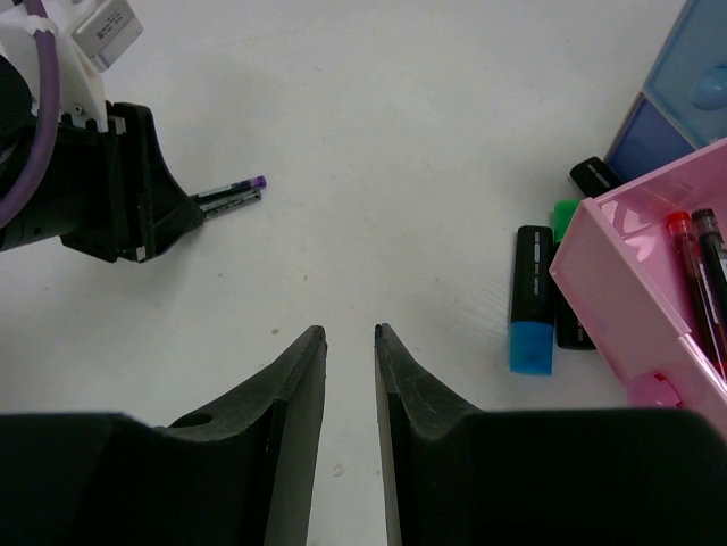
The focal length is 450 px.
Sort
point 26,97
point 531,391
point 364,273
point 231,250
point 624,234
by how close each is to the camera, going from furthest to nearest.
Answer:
point 231,250
point 364,273
point 531,391
point 624,234
point 26,97

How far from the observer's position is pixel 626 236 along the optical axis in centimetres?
22.5

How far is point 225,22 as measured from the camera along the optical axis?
0.467 m

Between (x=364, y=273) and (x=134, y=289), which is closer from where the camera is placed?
(x=364, y=273)

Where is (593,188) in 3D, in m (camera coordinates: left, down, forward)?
(-0.165, -0.064, 0.323)

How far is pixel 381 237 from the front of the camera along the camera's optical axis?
349 millimetres

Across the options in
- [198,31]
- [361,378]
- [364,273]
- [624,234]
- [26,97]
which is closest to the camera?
[26,97]

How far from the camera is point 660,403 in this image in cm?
17.0

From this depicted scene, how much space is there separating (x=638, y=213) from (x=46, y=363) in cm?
42.9

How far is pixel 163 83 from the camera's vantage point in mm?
451

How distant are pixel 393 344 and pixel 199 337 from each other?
0.262 m

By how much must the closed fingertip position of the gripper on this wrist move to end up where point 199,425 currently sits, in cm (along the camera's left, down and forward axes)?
(2.1, 0.4, -8.0)

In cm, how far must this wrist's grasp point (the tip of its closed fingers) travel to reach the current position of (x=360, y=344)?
17.5

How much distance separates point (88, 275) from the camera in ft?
1.264

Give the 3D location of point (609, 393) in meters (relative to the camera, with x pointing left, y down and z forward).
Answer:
(-0.155, 0.074, 0.283)

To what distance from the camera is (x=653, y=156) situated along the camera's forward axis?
0.280m

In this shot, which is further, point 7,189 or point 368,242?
point 368,242

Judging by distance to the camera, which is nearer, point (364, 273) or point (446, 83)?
point (364, 273)

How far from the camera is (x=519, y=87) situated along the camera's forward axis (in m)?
0.375

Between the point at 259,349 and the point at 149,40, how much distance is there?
0.373m

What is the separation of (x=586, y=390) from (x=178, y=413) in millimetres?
283

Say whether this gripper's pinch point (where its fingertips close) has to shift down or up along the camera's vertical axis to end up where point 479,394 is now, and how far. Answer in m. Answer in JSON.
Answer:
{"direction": "down", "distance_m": 0.059}

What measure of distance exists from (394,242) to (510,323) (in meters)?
0.104

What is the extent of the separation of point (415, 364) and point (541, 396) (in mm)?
217

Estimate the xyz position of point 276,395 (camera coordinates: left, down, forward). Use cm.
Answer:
(1.7, 2.3, 8.7)

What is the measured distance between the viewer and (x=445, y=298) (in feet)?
1.060

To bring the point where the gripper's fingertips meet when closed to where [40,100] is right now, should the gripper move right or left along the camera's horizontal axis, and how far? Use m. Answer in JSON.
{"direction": "left", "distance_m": 0.132}
